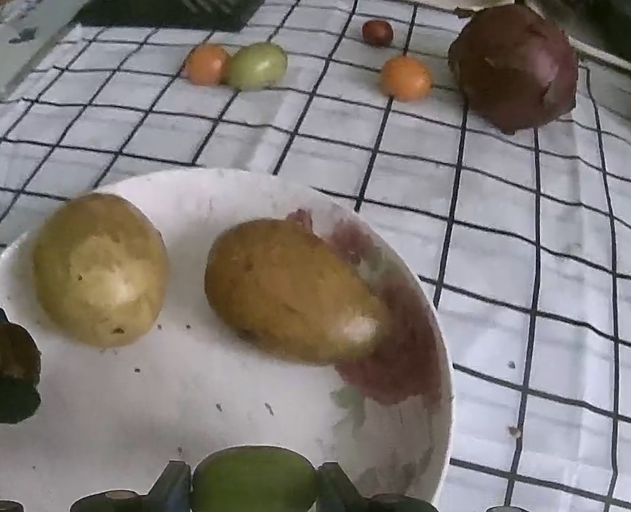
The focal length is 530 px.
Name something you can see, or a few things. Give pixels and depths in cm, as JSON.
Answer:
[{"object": "plate", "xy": [132, 419], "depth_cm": 19.3}, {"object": "green fruit", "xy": [254, 489], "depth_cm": 12.4}]

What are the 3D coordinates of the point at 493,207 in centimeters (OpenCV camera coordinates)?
(9.3, -2.7, 27.0)

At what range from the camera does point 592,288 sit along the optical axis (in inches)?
9.55

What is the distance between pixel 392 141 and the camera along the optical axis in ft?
0.981

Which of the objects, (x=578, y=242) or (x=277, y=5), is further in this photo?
(x=277, y=5)

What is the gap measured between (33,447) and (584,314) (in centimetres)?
25.0

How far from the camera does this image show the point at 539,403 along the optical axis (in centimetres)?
20.6

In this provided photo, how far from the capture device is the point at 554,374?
0.703 feet

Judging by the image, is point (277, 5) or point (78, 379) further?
point (277, 5)

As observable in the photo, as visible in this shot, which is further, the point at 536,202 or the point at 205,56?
the point at 205,56

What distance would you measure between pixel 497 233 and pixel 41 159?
0.259 metres

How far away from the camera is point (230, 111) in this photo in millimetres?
313

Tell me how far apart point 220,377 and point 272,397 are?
0.022m

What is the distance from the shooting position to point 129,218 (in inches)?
7.68

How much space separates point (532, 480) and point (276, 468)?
0.117 metres

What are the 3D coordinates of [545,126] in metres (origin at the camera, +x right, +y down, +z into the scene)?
(0.147, -0.087, 0.317)

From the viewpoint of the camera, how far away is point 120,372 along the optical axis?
20.4 centimetres

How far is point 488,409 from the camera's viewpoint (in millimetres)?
204
